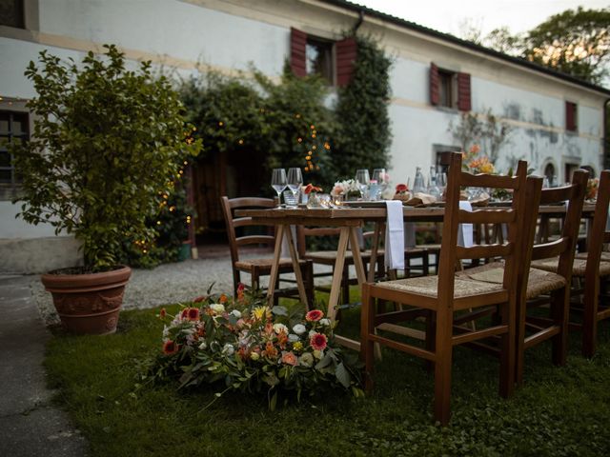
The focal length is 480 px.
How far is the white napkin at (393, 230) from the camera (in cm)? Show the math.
Edge pixels: (395, 200), (394, 270)
Real span: about 36.6 cm
Span in pixels = sqrt((395 - 394)^2 + (270 - 200)^2) = 70 px
Distance = focal length * real span / span in pixels = 480 * 36.6 / 70 = 251.0 cm
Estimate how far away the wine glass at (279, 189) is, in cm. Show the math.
Edge pixels: (279, 168), (279, 206)
Real span: about 23.6 cm
Span in pixels = 206 - 168 = 38 px
Distance = focal length * real span / span in pixels = 480 * 23.6 / 38 = 298.1 cm
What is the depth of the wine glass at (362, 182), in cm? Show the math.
Edge pixels: (361, 169), (365, 199)
Real span: about 20.8 cm
Span in pixels = sqrt((365 - 361)^2 + (199 - 169)^2) = 30 px
Distance = focal length * real span / span in pixels = 480 * 20.8 / 30 = 332.8 cm
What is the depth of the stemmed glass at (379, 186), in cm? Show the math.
Edge pixels: (379, 168), (377, 200)
Real span: about 22.1 cm
Span in pixels = sqrt((379 - 377)^2 + (200 - 168)^2) = 32 px
Distance = focal length * real span / span in pixels = 480 * 22.1 / 32 = 331.5 cm
